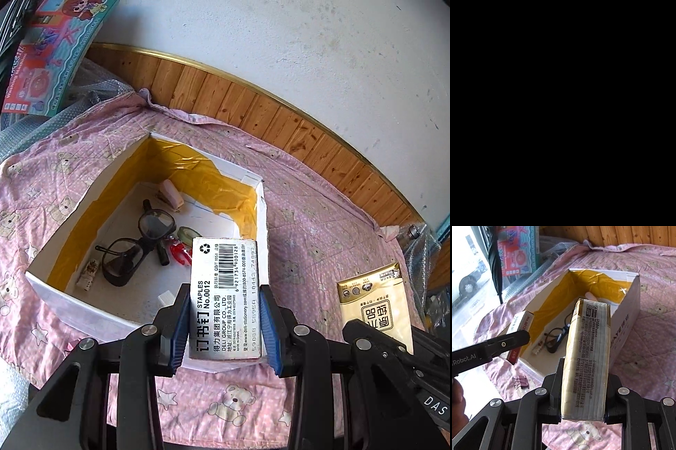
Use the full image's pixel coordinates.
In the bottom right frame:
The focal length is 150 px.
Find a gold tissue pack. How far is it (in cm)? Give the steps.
Location: (586, 362)
Edge pixels: (564, 358), (609, 362)
Size in the image = √((609 - 564)² + (362 - 358)²) = 45 px
Physical size ≈ 2.4 cm
Depth = focal length × physical size / size in the image = 150 × 2.4 / 45 = 8.0 cm
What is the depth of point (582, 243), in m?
0.789
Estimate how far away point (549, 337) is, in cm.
39.1
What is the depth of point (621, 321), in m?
0.267
